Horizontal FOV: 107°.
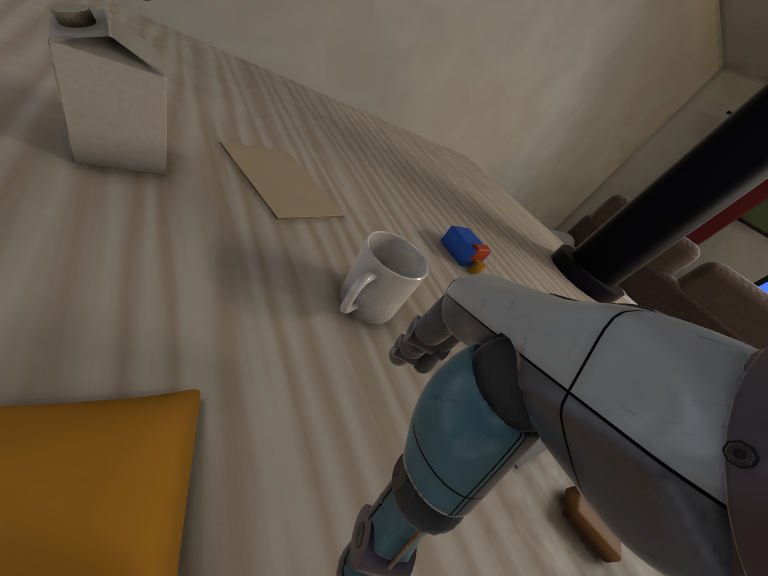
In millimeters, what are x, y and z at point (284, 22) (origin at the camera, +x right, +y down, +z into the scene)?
(-489, -1305, 1397)

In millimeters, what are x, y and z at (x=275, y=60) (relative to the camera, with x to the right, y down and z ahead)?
(-570, -1195, 1493)

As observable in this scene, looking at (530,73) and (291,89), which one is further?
(530,73)

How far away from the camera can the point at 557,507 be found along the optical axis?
329 millimetres

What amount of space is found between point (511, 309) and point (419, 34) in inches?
86.95

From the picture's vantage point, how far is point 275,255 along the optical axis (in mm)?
393

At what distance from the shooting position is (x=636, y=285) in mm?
2320

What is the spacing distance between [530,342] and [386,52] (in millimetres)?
2141

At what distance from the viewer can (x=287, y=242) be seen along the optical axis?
42.3cm

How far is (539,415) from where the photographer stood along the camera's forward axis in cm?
7.4

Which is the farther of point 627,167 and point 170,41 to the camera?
point 627,167

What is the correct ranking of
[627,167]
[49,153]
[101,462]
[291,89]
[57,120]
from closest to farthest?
[101,462] → [49,153] → [57,120] → [291,89] → [627,167]

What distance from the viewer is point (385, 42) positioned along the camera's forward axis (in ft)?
5.408

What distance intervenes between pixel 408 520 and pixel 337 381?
21.1 centimetres

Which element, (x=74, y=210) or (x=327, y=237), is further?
(x=327, y=237)

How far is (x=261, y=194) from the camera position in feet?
1.529

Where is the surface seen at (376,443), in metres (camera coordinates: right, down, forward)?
(-0.007, 0.154, 0.282)

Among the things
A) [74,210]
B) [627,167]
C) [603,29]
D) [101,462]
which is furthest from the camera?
[627,167]

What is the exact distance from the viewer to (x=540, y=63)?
2208 mm

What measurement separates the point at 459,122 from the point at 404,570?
268.7 centimetres

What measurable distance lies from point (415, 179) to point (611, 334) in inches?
36.82

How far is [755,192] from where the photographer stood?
9.910 feet

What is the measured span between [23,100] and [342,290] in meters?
0.482
